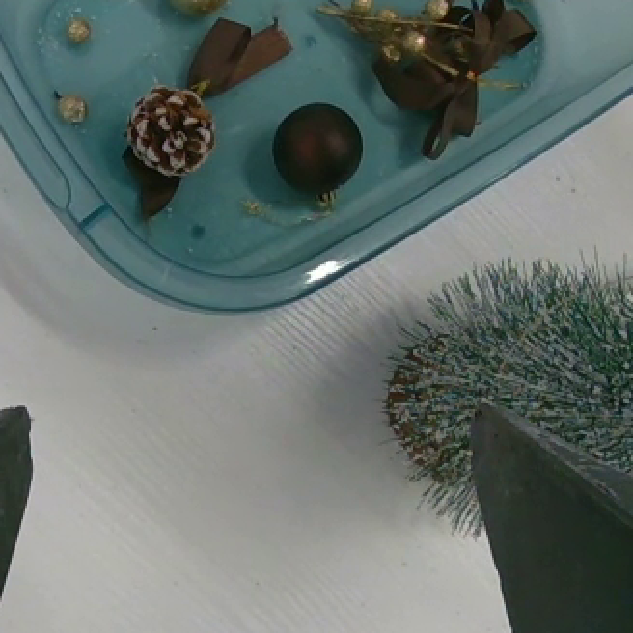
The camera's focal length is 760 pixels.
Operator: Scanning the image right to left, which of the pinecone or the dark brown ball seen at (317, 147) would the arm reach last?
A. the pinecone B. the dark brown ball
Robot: A
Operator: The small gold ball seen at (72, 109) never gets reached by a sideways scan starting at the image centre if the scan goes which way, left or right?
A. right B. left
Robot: A
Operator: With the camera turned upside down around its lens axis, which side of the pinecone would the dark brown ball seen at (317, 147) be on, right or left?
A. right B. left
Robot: B
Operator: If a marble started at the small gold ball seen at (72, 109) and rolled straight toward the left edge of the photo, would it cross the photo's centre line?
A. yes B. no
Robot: B
